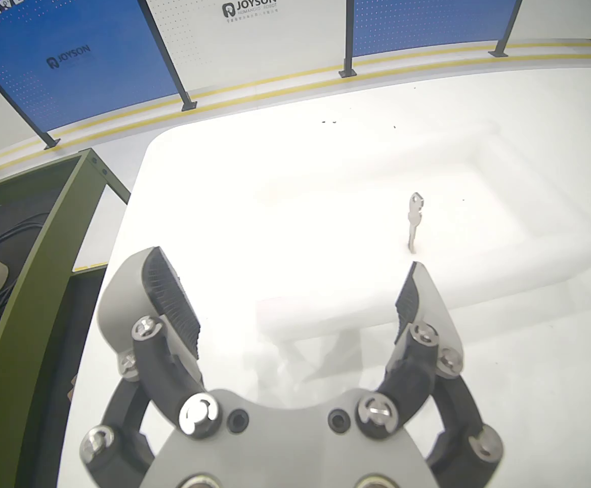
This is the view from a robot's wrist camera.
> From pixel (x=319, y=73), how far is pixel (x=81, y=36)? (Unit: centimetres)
191.3 centimetres.
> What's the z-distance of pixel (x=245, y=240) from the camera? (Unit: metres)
0.234 metres.
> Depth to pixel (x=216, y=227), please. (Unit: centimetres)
24.8 centimetres.
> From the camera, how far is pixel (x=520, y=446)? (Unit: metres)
0.132 metres.
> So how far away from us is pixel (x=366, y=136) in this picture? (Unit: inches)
12.6 inches.
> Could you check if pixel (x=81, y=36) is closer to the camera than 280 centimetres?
Yes.
